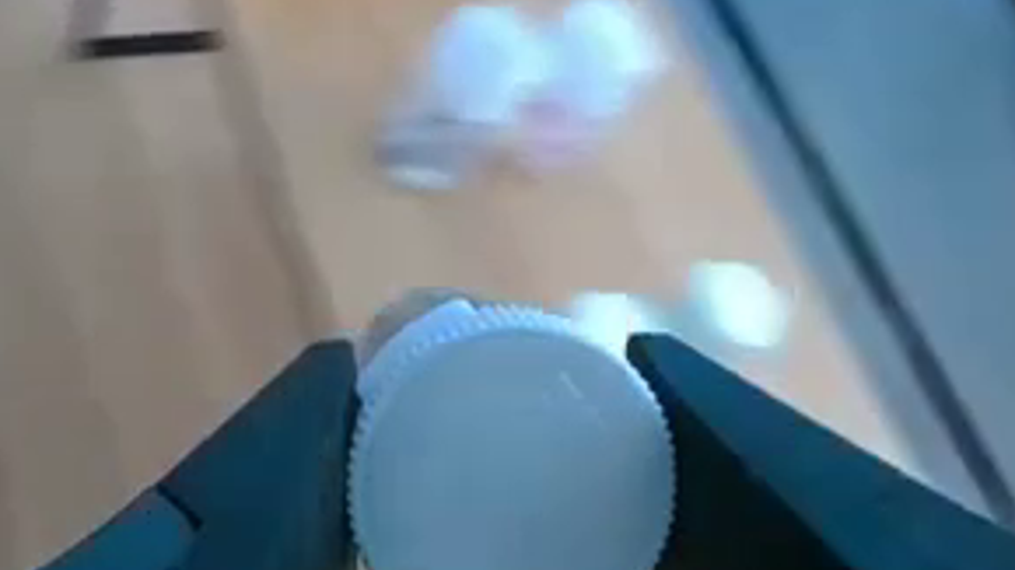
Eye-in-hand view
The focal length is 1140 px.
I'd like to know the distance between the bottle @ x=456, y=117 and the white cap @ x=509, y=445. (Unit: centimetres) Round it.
26
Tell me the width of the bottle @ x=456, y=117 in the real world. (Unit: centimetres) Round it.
3
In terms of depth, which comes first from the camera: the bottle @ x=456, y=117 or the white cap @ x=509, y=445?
white cap
